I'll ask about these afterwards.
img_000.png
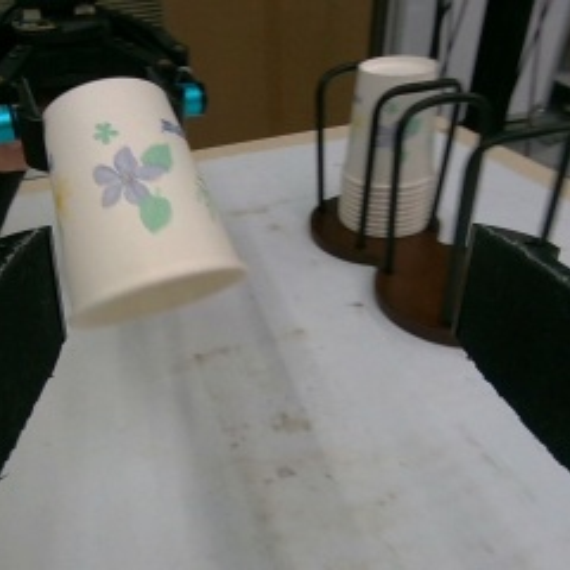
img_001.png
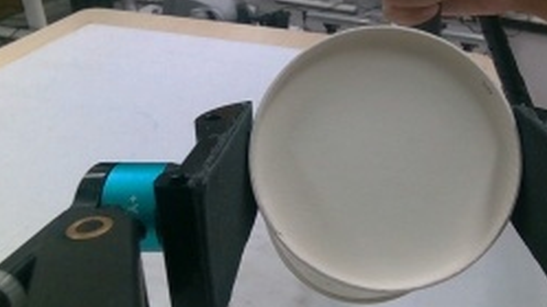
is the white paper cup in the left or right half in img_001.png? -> right
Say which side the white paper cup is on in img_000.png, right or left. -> left
